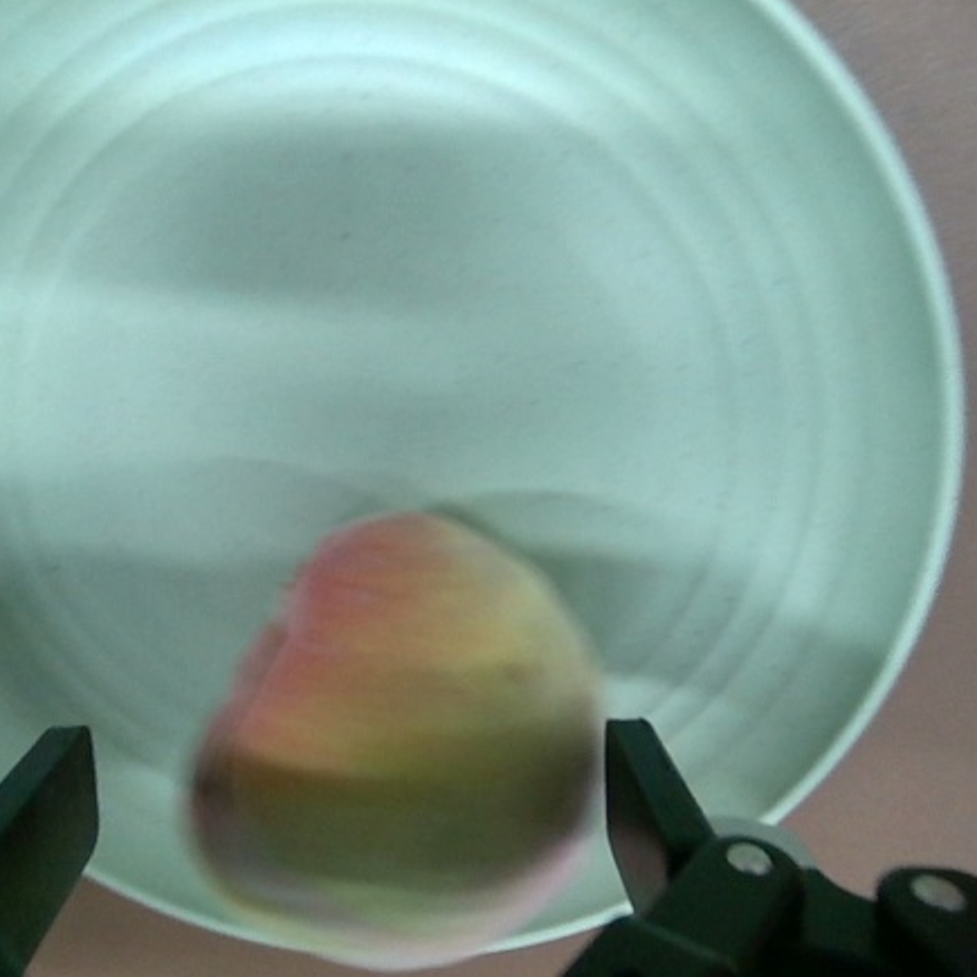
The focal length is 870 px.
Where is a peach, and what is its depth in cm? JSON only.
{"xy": [400, 737], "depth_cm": 14.8}
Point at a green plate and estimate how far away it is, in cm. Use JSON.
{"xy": [362, 236], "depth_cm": 16.6}
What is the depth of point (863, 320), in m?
0.15
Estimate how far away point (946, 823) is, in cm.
19.4
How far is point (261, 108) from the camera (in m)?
0.16
